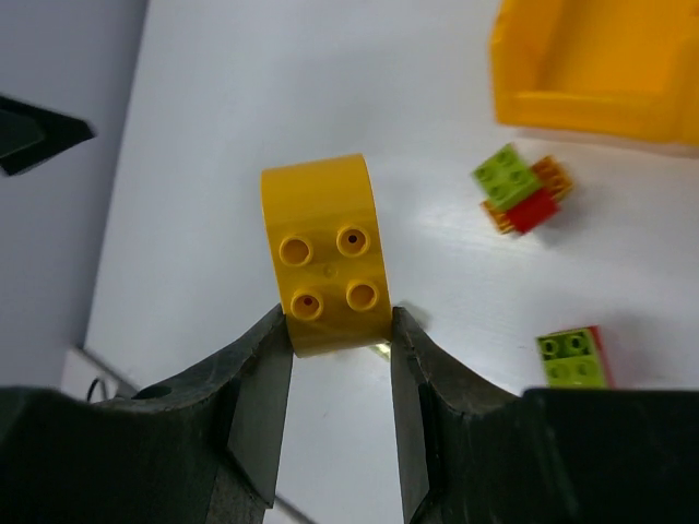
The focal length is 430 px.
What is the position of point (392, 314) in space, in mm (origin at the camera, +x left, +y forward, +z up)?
(-11, 136, -17)

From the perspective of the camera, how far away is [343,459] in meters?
0.423

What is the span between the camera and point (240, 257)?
0.539 m

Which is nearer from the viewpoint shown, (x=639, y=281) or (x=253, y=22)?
(x=639, y=281)

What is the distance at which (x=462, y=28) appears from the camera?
1.253 feet

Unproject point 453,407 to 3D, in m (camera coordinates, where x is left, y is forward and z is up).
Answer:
(-0.014, 0.063, -0.022)

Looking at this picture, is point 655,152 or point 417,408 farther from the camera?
point 655,152

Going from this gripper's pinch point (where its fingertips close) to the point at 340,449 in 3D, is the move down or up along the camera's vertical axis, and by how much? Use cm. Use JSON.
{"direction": "down", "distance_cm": 17.1}

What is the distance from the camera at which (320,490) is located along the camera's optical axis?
1.433ft

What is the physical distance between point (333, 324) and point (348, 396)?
312mm

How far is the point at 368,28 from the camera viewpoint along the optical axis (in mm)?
444

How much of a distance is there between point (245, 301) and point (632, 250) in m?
0.408

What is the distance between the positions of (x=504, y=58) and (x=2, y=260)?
79.7 cm

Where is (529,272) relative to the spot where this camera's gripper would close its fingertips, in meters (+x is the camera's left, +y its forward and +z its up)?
(-0.139, 0.185, 0.009)

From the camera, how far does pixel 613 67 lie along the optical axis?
30.9cm

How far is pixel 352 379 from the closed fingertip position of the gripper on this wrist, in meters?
0.293

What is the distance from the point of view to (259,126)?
0.536 metres

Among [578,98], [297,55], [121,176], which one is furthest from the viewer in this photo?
[121,176]

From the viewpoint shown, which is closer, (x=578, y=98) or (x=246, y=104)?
(x=578, y=98)

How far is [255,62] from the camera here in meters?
0.551

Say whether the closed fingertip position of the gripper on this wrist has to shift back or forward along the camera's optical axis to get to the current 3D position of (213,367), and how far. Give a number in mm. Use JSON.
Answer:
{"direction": "back", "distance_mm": 59}

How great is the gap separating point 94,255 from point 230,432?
86.3 cm

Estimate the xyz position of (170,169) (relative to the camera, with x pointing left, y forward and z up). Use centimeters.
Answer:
(28.5, 65.1, 13.7)

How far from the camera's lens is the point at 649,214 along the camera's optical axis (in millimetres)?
291

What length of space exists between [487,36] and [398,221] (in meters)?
0.177

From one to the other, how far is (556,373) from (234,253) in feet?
1.326

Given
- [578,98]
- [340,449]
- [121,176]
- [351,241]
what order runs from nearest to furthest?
[351,241] → [578,98] → [340,449] → [121,176]
